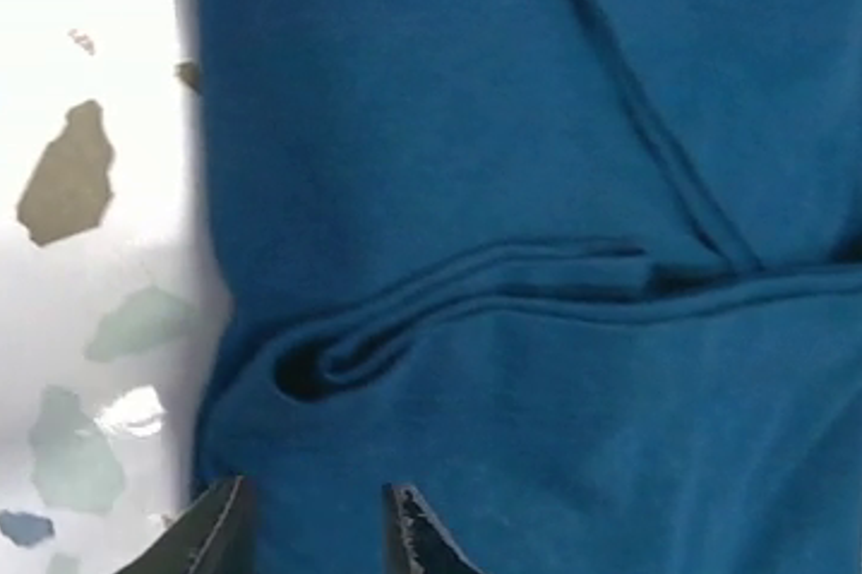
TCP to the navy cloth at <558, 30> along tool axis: 3.9 in
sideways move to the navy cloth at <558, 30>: Right by 1.9 in
